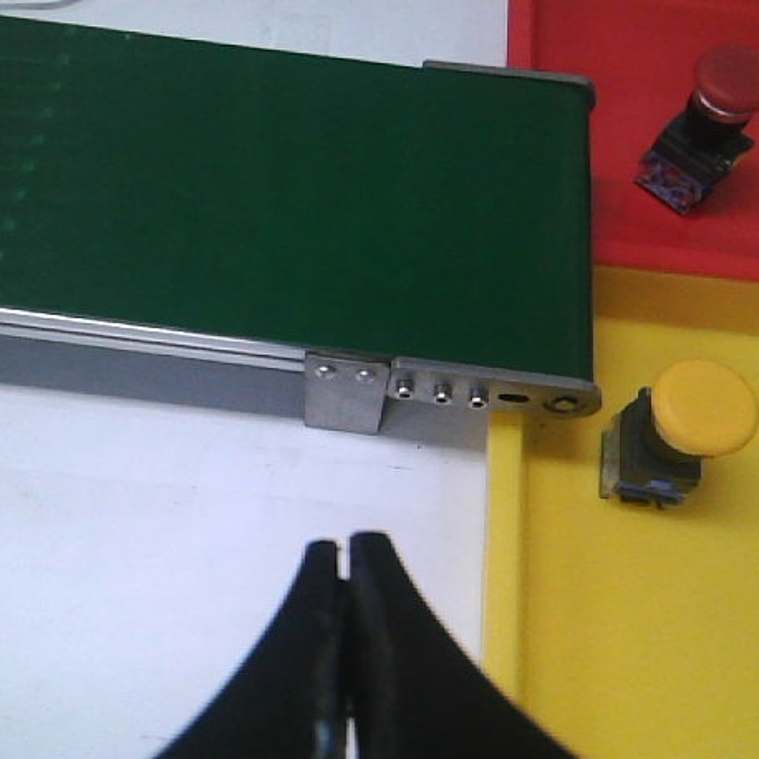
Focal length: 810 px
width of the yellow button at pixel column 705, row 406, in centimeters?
Something like 3.7 centimeters.
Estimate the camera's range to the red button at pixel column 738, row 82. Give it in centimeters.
It's about 36.5 centimeters away.
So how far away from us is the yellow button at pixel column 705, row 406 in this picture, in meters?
I'd say 0.297 meters.
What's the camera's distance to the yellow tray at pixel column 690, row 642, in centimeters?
The yellow tray at pixel column 690, row 642 sits about 33.2 centimeters away.
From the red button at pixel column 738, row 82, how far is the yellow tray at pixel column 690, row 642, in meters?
About 0.243 meters apart.
